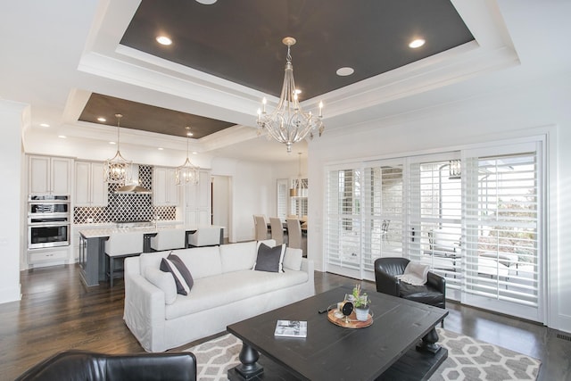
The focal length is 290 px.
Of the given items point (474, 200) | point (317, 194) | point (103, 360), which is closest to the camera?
point (103, 360)

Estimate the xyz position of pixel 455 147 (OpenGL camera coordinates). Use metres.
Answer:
(2.49, 0.63, -4.21)

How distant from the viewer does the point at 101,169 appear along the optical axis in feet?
23.9

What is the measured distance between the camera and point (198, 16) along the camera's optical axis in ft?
8.66

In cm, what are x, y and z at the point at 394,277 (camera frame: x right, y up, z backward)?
(137, -109, -361)

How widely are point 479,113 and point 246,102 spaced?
344cm

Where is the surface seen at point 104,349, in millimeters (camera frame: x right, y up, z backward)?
(-1827, -1606, -2904)

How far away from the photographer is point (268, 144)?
23.5ft

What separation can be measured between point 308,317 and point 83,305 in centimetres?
344

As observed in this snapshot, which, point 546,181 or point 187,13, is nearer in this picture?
point 187,13

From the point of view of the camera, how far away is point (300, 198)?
1027cm

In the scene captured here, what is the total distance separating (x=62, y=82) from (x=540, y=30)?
502 centimetres

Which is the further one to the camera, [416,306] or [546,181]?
[546,181]

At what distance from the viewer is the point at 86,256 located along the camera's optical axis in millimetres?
5020

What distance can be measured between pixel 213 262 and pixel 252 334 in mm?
1889

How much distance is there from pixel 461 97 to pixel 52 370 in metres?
4.92

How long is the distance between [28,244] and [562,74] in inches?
374

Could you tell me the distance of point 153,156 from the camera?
810 centimetres

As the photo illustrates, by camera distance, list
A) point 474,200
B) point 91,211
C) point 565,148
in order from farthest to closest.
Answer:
point 91,211, point 474,200, point 565,148

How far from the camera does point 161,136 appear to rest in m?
7.54

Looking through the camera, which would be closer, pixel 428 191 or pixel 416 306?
pixel 416 306

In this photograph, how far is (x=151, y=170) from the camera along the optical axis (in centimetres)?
839

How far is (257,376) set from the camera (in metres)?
2.31
